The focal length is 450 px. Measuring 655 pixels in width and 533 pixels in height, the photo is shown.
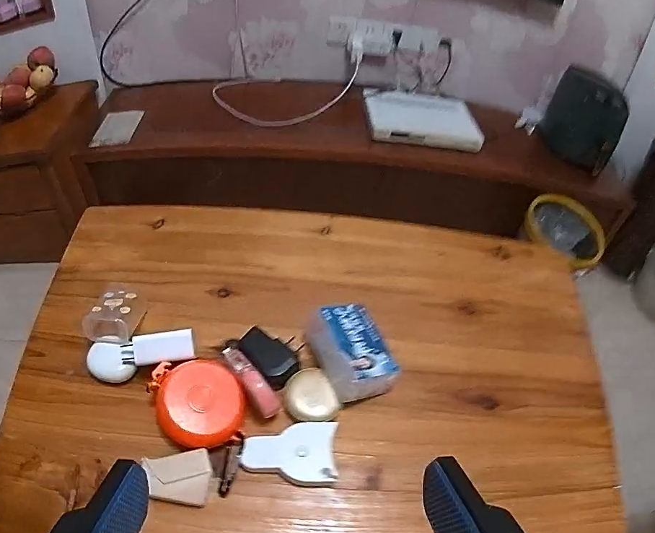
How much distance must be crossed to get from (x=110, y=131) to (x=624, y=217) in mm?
1630

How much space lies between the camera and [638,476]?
0.998 metres

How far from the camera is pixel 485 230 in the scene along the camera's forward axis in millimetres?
1370

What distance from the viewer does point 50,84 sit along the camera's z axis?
1.035m

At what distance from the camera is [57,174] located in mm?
1013

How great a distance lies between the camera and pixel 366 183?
4.038 feet

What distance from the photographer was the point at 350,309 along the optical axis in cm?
41.9

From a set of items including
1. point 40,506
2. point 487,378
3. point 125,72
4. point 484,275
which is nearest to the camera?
point 40,506

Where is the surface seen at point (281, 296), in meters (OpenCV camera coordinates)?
(-0.048, 0.031, 0.465)

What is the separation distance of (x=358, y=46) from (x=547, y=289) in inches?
39.67

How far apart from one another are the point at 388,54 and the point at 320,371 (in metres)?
1.218

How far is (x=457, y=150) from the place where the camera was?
120.5cm

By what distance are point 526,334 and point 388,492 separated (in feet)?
0.810

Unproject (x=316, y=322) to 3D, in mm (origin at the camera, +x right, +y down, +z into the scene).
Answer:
(-10, 51, 403)

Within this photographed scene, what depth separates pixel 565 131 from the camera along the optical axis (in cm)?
121.9

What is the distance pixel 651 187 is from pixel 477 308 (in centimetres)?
122.6

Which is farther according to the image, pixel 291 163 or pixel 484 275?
pixel 291 163

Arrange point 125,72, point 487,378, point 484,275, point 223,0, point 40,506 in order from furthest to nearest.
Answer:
point 125,72 → point 223,0 → point 484,275 → point 487,378 → point 40,506

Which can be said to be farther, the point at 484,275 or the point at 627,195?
the point at 627,195

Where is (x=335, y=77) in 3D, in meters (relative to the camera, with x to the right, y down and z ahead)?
(0.035, -0.627, 1.381)

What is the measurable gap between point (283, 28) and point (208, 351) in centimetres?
116.5

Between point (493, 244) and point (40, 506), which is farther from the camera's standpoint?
point (493, 244)

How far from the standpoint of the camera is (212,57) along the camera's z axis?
1301 millimetres
